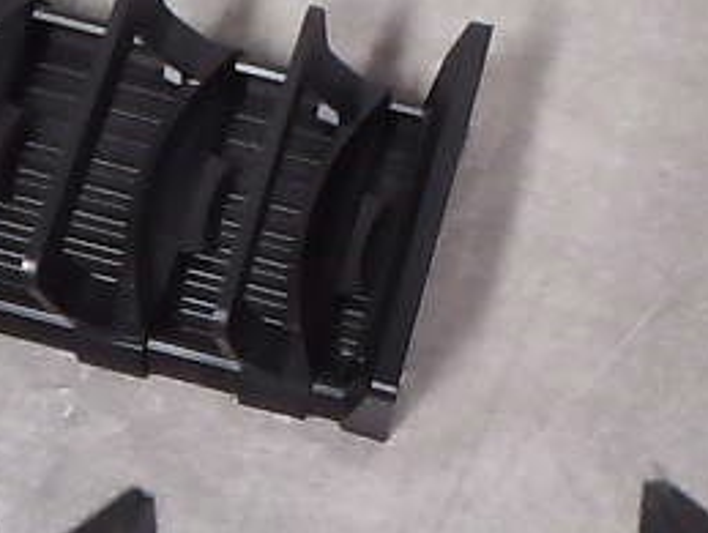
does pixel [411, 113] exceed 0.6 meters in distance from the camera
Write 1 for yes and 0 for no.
0
